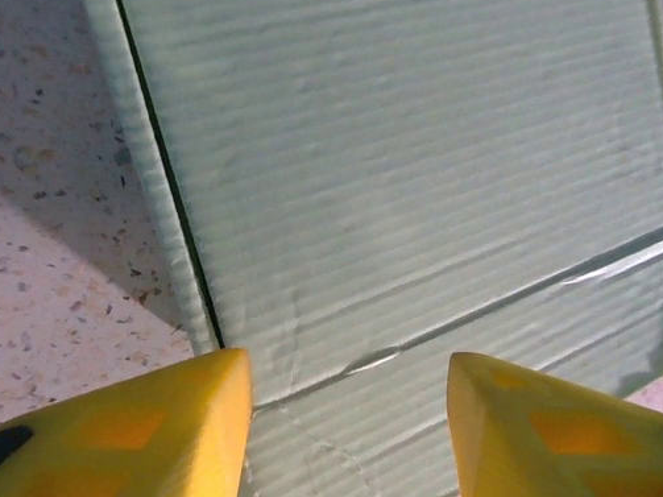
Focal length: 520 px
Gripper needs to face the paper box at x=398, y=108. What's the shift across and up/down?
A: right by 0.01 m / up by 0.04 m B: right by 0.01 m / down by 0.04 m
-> A
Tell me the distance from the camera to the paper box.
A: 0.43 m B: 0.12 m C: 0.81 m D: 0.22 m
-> B
